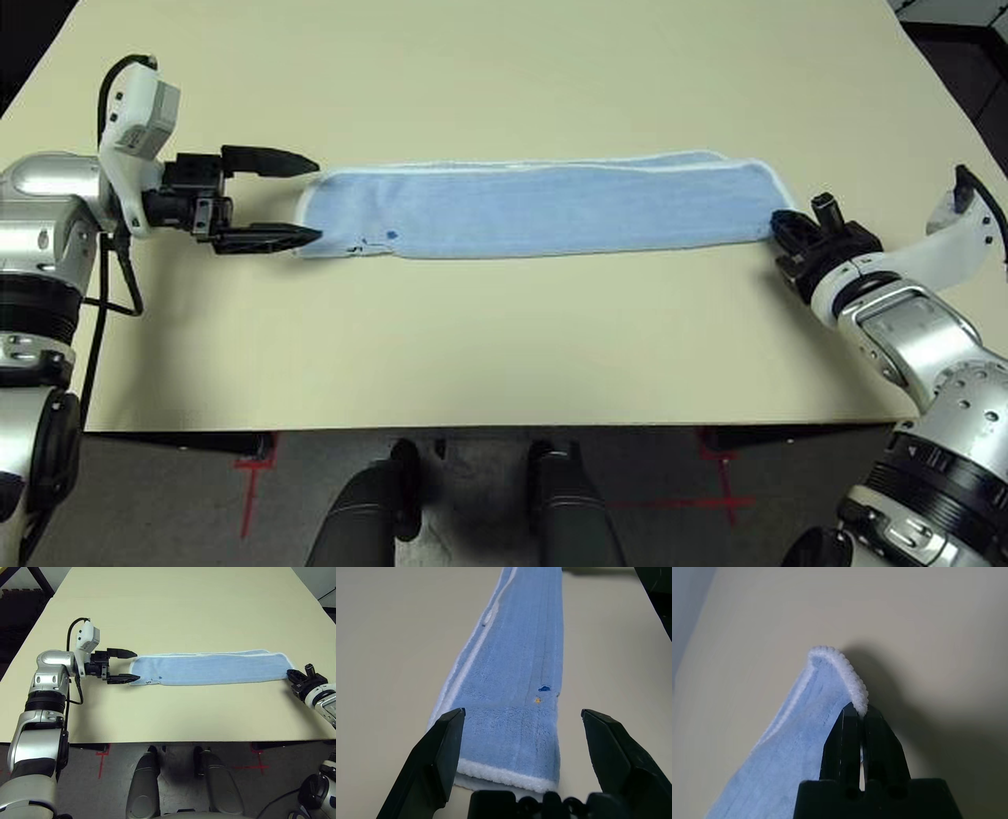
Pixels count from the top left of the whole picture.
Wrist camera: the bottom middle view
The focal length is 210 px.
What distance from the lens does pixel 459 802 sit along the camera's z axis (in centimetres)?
14.4

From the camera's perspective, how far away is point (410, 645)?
0.25m

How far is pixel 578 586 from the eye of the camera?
0.36 meters

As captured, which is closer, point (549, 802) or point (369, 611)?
point (549, 802)

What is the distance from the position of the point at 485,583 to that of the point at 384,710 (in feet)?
0.90

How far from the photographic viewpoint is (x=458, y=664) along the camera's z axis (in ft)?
0.72

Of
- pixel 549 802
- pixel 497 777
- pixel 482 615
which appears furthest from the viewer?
pixel 482 615

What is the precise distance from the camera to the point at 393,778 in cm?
15.1

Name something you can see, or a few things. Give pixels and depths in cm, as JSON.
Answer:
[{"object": "small dark blue motif", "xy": [544, 689], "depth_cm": 20.1}]

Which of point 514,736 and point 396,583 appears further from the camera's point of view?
point 396,583

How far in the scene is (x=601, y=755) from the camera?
0.09m

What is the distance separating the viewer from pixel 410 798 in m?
0.07

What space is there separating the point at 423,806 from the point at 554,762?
106 mm

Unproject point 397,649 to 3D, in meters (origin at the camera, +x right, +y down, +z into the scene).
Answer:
(-0.124, -0.053, 0.241)

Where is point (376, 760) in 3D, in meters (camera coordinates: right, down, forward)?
(-0.099, 0.051, 0.160)

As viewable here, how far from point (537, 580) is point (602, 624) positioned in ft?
0.48

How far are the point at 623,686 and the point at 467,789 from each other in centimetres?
18.1

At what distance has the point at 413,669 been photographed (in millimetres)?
222
